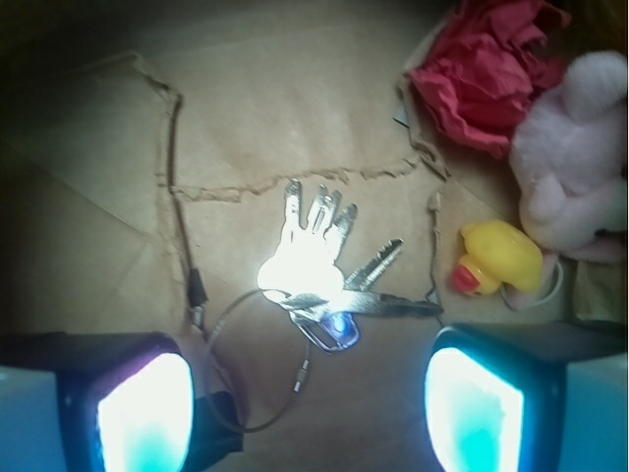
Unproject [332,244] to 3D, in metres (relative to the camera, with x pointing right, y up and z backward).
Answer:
(0.014, -0.001, -0.133)

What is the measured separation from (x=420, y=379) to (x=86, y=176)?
0.158m

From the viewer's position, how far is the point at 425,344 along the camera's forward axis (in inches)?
5.29

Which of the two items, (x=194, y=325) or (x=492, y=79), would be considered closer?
(x=492, y=79)

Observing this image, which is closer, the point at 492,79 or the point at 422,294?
the point at 492,79

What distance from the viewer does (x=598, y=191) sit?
0.100 meters

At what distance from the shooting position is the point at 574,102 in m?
0.085

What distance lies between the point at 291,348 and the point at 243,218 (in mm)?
55

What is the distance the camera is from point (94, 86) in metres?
0.125

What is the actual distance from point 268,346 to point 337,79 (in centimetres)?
11.4

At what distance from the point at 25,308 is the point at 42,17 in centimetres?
11.5

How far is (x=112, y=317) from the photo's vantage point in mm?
122

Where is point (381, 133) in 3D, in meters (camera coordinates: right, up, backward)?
(0.035, 0.046, -0.137)

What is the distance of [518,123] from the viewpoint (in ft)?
0.339

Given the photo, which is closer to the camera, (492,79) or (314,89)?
(492,79)

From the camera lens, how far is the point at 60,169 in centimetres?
12.3

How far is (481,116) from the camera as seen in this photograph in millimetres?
109

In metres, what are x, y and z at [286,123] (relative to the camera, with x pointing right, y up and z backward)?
(-0.005, 0.048, -0.133)

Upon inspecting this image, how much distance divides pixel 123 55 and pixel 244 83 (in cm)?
5.1

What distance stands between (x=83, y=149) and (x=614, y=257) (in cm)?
21.2

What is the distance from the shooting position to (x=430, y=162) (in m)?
0.135
